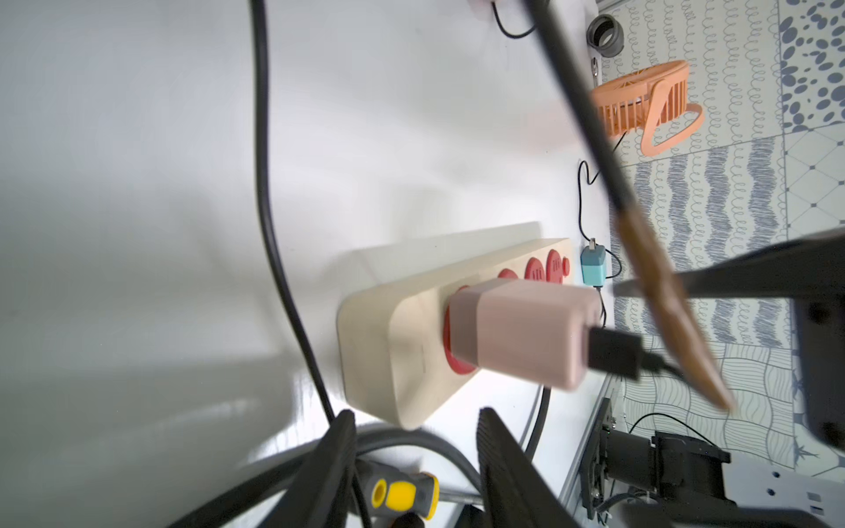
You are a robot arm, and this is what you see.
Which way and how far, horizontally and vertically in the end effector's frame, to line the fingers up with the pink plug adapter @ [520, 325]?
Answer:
3.2 centimeters right, 2.8 centimeters up.
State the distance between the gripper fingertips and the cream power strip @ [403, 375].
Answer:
~1.5 centimeters.
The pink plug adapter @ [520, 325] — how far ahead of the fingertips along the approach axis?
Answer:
~1.2 centimeters.
